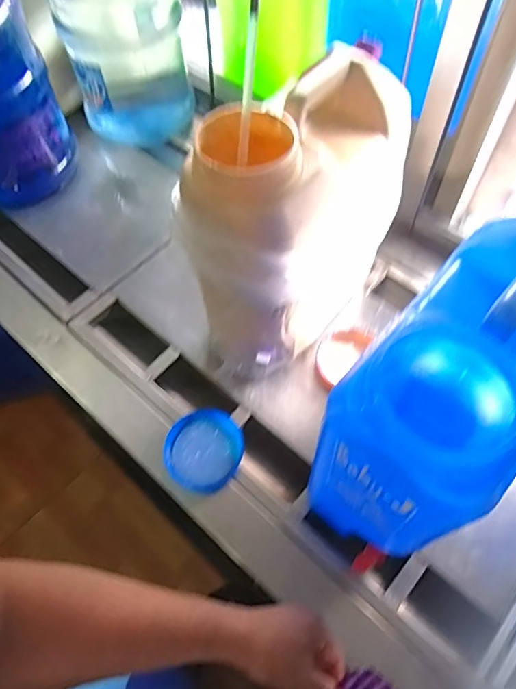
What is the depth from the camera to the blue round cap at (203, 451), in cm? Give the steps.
Opposite edges: (204, 408), (204, 495)
Actual span across the line of sight: about 14.2 cm
Apparent span = 495 - 408 = 87 px
Focal length: about 480 px
Distance from the camera = focal length * actual span / apparent span = 480 * 14.2 / 87 = 78.3 cm
